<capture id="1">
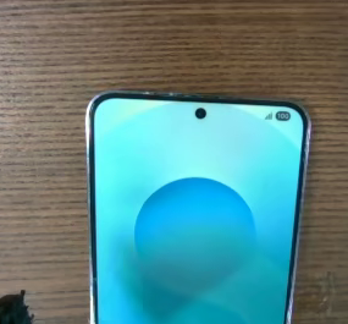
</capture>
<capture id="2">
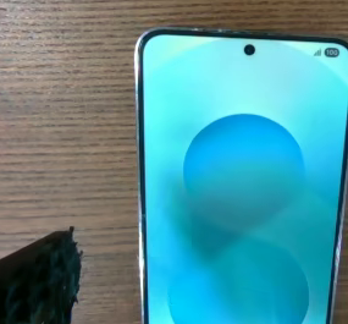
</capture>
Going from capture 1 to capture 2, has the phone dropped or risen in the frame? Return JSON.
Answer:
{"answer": "risen"}
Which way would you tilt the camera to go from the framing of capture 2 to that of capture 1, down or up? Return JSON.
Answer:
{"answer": "up"}
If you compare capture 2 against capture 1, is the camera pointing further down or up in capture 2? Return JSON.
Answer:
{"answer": "down"}
